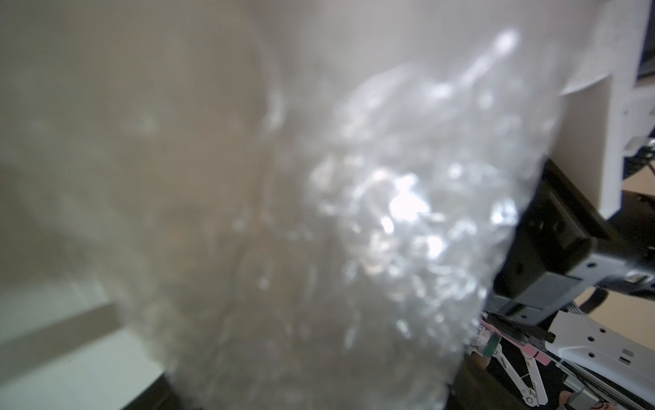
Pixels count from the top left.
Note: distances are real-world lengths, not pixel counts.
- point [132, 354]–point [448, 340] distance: 13 cm.
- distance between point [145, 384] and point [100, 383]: 2 cm.
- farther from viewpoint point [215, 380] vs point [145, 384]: Point [145, 384].
